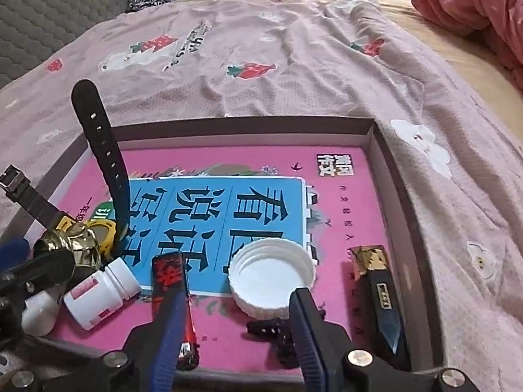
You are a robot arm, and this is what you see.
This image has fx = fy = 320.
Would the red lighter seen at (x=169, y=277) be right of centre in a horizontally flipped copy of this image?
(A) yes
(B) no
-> (A) yes
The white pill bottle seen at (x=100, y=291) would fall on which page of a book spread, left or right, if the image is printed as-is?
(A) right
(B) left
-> (B) left
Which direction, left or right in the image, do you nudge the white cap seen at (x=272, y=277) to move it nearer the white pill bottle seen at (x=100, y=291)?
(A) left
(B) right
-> (A) left
